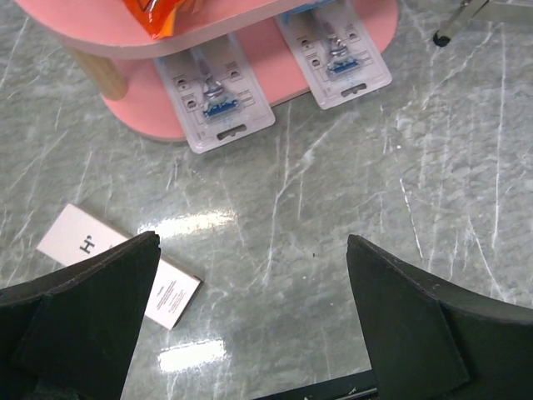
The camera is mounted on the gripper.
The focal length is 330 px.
**If this photo were rotated a quarter turn clockwise, which part would the wooden post at (112,83) end up in, bottom or top?
(A) bottom (B) top**
(B) top

**Would a camera move just long enough to touch the orange snack packet at (156,14) be too short to touch the wooden post at (112,83)?
(A) no (B) yes**
(B) yes

